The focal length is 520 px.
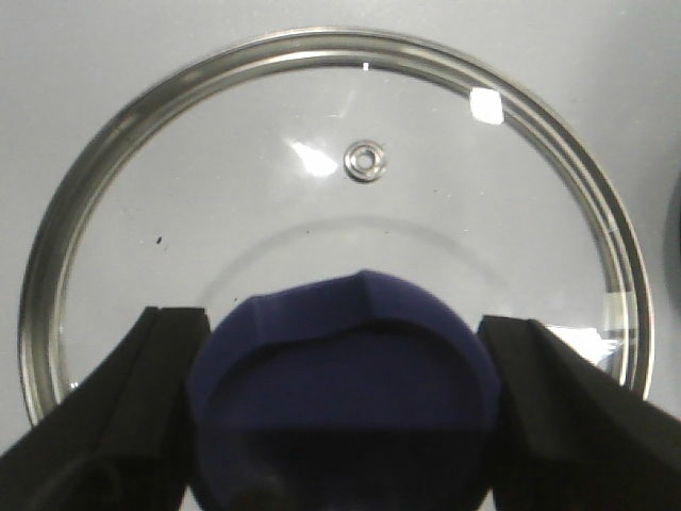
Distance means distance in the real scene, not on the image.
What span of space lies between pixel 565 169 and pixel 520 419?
112mm

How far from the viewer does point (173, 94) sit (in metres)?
0.162

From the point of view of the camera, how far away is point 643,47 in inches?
9.07

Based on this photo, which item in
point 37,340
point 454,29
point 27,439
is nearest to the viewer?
point 27,439

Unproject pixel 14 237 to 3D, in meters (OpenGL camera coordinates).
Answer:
(-0.148, -0.003, -0.238)

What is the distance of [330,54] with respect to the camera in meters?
0.171

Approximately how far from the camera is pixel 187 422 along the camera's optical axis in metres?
0.085

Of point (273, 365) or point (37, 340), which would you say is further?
point (37, 340)

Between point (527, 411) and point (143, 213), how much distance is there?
19.3 cm

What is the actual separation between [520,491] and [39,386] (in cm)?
13.4

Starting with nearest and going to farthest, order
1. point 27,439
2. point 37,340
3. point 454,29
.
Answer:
point 27,439
point 37,340
point 454,29

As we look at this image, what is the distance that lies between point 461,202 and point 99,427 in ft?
0.631

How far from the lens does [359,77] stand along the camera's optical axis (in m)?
0.224

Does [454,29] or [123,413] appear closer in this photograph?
[123,413]

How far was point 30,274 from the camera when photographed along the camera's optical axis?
0.498 feet

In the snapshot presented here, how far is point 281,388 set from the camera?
0.274ft

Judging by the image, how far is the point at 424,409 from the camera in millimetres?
84

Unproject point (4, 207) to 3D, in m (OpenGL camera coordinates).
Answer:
(-0.151, 0.011, -0.237)

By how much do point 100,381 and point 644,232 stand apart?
235 millimetres

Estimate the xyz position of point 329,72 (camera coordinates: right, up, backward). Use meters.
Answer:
(-0.005, 0.068, -0.223)

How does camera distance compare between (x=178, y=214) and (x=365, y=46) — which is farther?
(x=178, y=214)

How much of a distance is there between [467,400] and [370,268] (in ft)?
0.517

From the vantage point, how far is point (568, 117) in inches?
9.23
